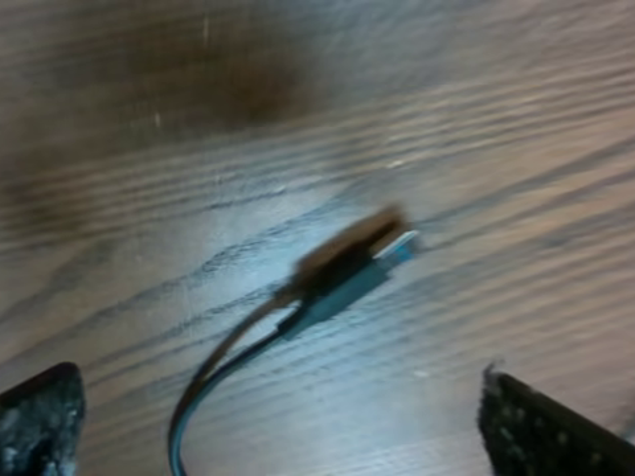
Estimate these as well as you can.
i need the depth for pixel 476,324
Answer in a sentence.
The distance between the lens and pixel 476,324 is 15.5 centimetres.
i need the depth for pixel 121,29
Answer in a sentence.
The distance between the lens and pixel 121,29 is 9.6 centimetres.
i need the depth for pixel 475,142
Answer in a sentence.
The distance between the lens and pixel 475,142 is 12.3 centimetres.
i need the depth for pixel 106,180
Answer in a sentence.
The distance between the lens and pixel 106,180 is 11.1 centimetres.
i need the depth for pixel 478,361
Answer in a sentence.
The distance between the lens and pixel 478,361 is 16.4 centimetres.
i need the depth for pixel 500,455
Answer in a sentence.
The distance between the lens and pixel 500,455 is 9.0 centimetres.
